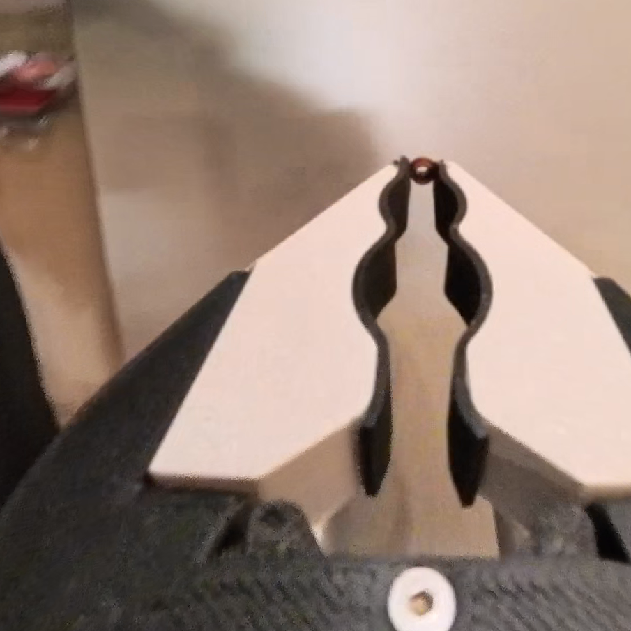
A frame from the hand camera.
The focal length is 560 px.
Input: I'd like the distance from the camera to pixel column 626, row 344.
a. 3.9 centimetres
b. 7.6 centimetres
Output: b
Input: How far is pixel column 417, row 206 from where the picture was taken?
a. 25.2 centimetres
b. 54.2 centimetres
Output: a
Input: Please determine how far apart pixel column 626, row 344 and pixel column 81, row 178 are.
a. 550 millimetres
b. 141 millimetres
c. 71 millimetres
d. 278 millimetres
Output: d
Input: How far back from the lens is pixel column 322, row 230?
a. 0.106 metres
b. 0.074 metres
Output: a
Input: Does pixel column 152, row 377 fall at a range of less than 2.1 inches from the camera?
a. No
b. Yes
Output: a
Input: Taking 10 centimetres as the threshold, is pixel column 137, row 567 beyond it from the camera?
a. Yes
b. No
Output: b
